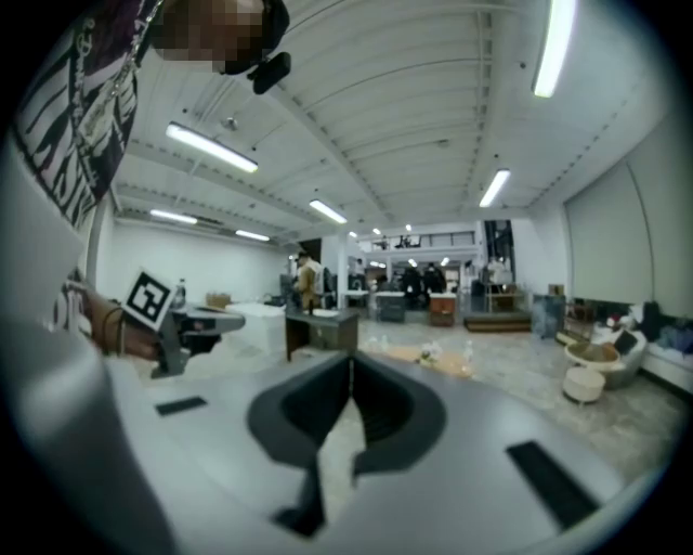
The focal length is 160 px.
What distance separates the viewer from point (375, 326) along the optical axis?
3860 mm

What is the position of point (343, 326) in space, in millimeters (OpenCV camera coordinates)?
(-75, 554, 1614)

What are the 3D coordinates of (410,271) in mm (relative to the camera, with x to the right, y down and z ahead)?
(1740, -33, 4574)

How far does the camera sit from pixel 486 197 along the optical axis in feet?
7.10

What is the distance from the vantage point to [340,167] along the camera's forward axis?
6.632ft

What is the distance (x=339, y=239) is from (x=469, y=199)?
12.115 feet

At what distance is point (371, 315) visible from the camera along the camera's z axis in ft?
15.38

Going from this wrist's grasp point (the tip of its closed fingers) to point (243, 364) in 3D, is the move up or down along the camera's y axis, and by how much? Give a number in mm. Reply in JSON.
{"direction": "down", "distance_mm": 1209}

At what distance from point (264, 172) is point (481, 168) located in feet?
11.39

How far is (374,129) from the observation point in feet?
5.06

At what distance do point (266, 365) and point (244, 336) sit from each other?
1090 millimetres

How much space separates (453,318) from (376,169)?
3627 millimetres

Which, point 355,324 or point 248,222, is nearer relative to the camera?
point 355,324

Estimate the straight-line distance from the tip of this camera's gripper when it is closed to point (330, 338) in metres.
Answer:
2.08

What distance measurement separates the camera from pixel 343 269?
198.59 inches

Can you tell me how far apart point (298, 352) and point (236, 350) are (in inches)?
48.15

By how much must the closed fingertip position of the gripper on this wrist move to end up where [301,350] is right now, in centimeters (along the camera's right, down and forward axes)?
(-64.8, 97.8, 187.6)

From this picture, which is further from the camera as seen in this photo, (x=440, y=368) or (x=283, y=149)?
(x=283, y=149)

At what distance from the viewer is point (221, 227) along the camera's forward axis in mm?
4382

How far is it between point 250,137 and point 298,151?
2.165 feet

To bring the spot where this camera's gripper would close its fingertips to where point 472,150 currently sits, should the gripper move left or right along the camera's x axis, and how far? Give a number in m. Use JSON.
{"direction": "right", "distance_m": 1.681}

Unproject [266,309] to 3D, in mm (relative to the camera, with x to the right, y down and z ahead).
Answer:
(-1598, 699, 2850)

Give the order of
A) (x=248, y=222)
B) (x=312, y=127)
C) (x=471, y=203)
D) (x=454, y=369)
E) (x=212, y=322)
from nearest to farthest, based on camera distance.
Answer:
(x=212, y=322) < (x=454, y=369) < (x=312, y=127) < (x=471, y=203) < (x=248, y=222)

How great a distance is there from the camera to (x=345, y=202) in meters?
3.55

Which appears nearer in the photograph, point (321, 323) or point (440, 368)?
point (440, 368)

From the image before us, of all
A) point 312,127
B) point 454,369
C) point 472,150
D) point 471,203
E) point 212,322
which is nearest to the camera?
point 212,322

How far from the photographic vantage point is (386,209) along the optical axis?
382.8 cm
